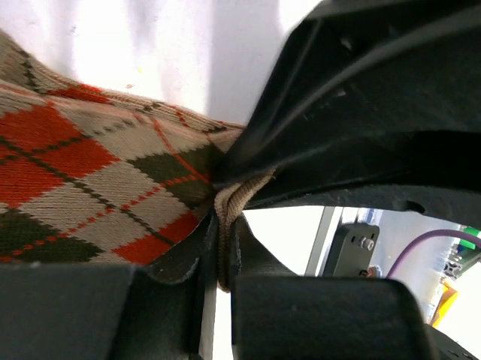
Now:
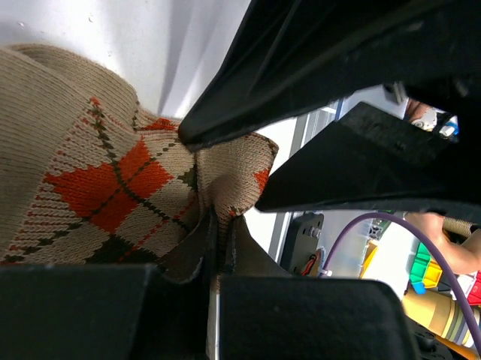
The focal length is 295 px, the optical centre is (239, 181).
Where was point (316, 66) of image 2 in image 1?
moved
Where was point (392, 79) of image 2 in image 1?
moved
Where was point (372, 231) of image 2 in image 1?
[448, 267]
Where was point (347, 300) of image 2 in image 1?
on the gripper
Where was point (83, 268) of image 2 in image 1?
on the gripper
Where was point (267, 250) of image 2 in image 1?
[308, 252]
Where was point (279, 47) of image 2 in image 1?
moved
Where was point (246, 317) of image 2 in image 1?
on the gripper
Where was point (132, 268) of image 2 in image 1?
on the gripper
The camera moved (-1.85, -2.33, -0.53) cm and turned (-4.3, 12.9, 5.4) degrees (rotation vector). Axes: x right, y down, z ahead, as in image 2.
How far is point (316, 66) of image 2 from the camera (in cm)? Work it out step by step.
In image 1: it moved, so can't triangulate
Depth by eye ≈ 7.3 cm
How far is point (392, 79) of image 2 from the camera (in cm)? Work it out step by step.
In image 1: it moved, so can't triangulate
Depth by eye ≈ 6.9 cm
